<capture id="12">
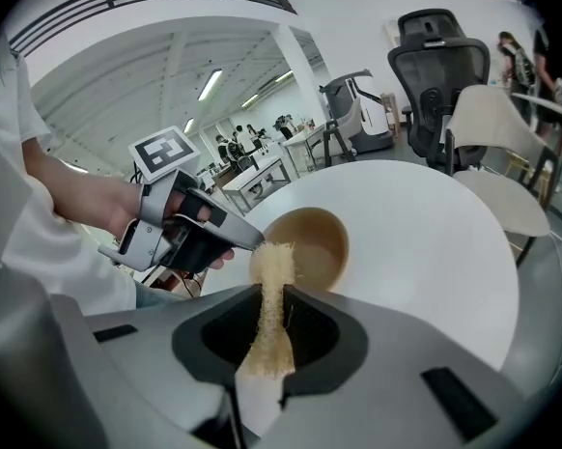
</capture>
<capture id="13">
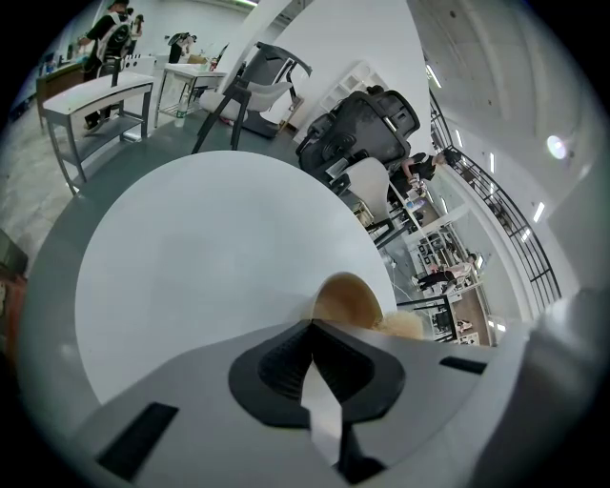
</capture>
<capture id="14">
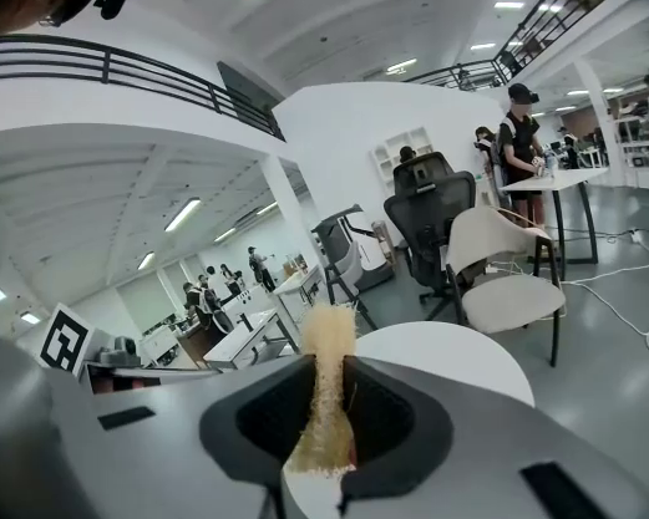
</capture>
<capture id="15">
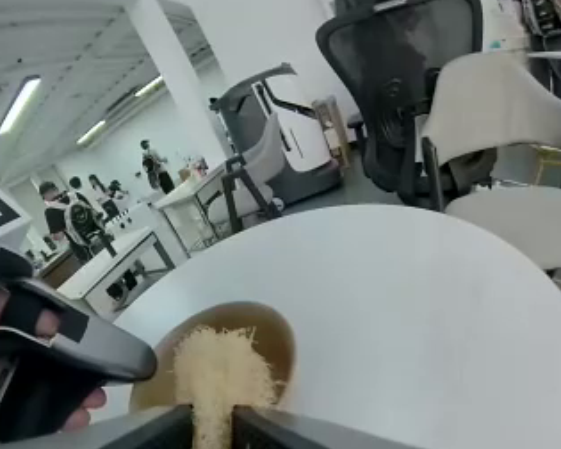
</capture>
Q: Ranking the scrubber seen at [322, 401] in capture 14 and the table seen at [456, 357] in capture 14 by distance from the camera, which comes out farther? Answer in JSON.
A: {"value": "table"}
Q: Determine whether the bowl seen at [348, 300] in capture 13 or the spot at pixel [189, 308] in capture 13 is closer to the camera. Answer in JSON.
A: {"value": "spot at pixel [189, 308] in capture 13"}
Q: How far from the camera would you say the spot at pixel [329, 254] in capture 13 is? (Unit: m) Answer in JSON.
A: {"value_m": 0.24}
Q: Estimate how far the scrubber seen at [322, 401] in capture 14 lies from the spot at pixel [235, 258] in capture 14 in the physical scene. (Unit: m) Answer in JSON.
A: {"value_m": 5.68}
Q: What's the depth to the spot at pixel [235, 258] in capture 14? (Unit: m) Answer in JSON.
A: {"value_m": 5.17}
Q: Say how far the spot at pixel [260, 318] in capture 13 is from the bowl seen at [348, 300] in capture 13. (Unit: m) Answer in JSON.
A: {"value_m": 0.10}
